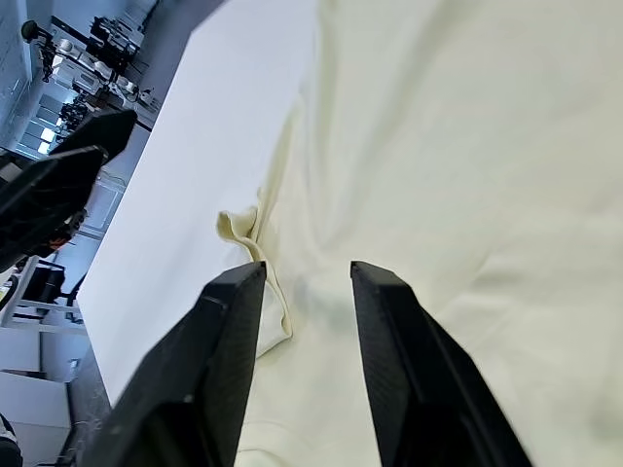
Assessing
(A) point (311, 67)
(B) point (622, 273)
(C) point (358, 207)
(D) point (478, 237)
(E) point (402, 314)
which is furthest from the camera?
(A) point (311, 67)

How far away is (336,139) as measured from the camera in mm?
258

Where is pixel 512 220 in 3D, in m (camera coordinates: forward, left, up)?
(0.147, -0.100, 0.015)

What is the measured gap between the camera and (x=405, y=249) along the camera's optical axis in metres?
0.185

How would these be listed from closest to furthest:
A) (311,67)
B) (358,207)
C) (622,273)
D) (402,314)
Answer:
(402,314) → (622,273) → (358,207) → (311,67)

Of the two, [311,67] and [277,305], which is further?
[311,67]

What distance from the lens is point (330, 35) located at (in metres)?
0.302

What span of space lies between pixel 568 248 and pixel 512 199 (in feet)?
0.114

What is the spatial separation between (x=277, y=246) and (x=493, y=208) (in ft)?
0.568

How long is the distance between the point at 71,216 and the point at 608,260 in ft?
0.912

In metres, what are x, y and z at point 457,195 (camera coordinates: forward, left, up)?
(0.172, -0.085, 0.032)

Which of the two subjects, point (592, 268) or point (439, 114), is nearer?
point (592, 268)

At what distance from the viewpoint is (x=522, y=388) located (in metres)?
0.126

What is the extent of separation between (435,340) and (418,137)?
0.175 metres

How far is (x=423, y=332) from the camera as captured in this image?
0.064 metres

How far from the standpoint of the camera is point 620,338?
110 mm

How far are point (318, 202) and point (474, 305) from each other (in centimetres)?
14.6

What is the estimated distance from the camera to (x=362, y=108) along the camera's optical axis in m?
0.245

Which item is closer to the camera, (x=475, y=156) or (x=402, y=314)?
(x=402, y=314)

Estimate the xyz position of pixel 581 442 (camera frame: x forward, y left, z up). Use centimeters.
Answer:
(11.0, -10.3, -7.3)

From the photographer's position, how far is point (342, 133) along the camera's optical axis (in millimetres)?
254

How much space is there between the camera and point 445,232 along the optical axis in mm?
170

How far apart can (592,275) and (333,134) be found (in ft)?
0.675
